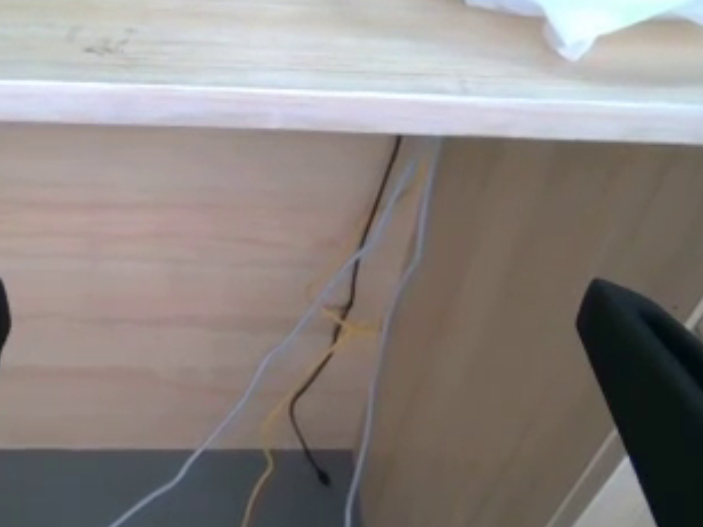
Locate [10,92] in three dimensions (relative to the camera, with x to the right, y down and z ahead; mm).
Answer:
(-136, -68, 296)

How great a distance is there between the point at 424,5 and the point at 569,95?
0.332 ft

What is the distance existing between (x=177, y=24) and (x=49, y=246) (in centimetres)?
70.5

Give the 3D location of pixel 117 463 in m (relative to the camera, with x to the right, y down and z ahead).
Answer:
(-0.404, 0.350, 1.270)

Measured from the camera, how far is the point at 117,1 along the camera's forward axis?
38.4 centimetres

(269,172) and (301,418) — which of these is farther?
(301,418)

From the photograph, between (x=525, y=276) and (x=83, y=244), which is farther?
(x=83, y=244)

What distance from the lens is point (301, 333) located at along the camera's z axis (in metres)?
1.16

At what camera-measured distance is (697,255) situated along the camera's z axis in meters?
0.48

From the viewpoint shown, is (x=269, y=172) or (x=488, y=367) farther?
(x=269, y=172)

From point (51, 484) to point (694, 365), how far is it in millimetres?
1289

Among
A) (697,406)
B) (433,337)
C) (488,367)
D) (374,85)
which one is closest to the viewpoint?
(697,406)

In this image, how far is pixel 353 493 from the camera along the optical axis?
129.2 cm

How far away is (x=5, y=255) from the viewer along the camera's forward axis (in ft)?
3.25

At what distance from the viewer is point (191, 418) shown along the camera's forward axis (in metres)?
1.26

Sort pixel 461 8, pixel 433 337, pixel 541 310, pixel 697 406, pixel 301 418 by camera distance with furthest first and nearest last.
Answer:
pixel 301 418
pixel 433 337
pixel 541 310
pixel 461 8
pixel 697 406

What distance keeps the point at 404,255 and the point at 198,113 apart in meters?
0.77

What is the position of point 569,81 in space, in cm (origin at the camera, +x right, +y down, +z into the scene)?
(9.5, -8.0, 36.4)

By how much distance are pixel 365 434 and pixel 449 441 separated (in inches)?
15.54

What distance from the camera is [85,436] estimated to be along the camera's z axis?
1.26m

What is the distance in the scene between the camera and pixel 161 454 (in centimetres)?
129.2

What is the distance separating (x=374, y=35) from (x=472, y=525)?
0.58 metres

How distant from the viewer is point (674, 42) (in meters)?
0.40
